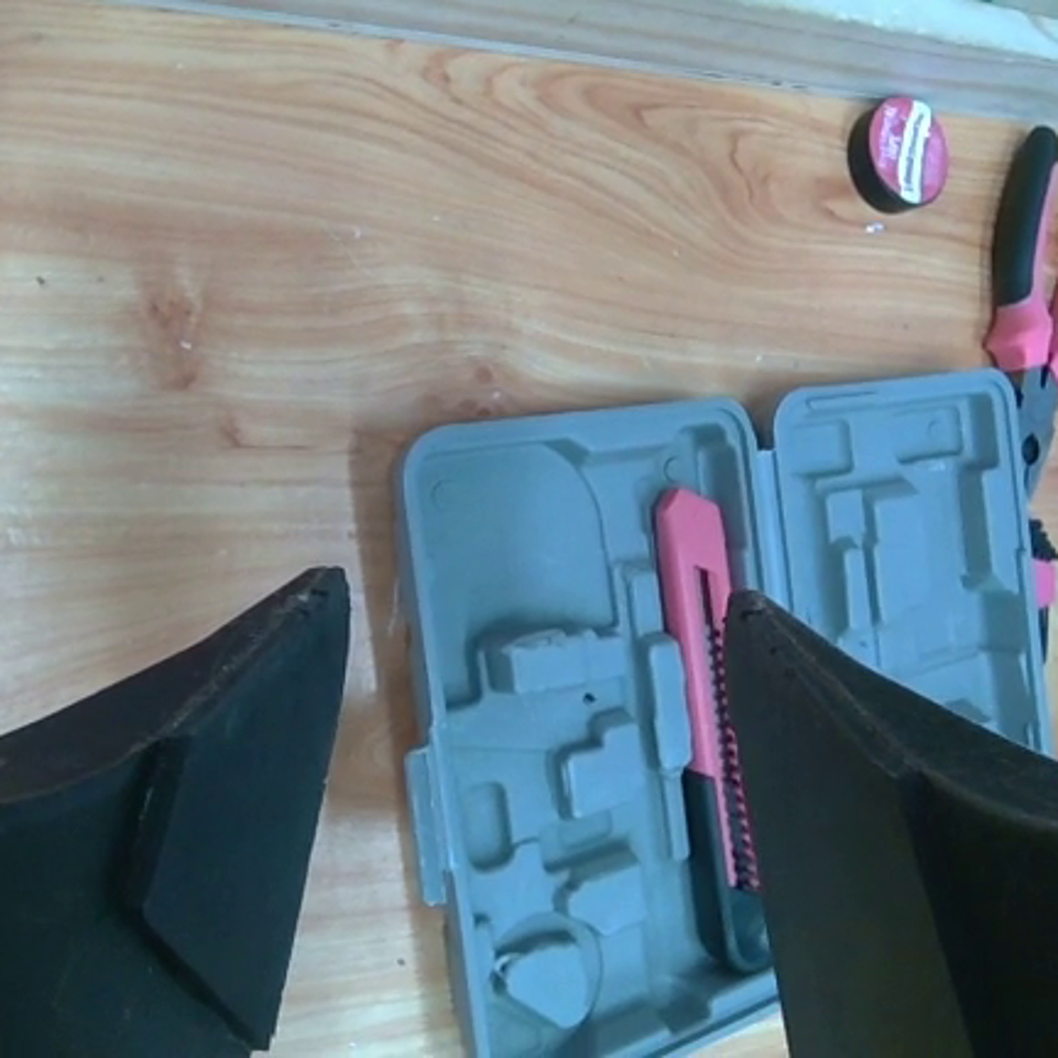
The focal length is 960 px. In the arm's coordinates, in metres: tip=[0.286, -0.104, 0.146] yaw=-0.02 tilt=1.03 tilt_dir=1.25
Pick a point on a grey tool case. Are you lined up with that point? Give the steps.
Grey tool case: pixel (877, 520)
Going straight down, the gripper lands at: (320, 577)
Gap right in the picture ≈ 0.194 m
Gap up in the picture ≈ 0.024 m
Picture right, in the arm's axes = (cos(yaw), sin(yaw)) = (cos(-0.02), sin(-0.02)) = (1.000, -0.020)
Picture up, in the arm's axes = (-sin(yaw), cos(yaw)) = (0.020, 1.000)
Move = gap right × picture right + gap up × picture up = 0.194 × (1.000, -0.020) + 0.024 × (0.020, 1.000) = (0.194, 0.020) m
Target = tip + move = (0.286, -0.104) + (0.194, 0.020) = (0.480, -0.084) m
Length of the move = √(0.194² + 0.020²) = 0.195 m
Lined up (within 0.02 m)? 0.195 ≥ 0.02, so no
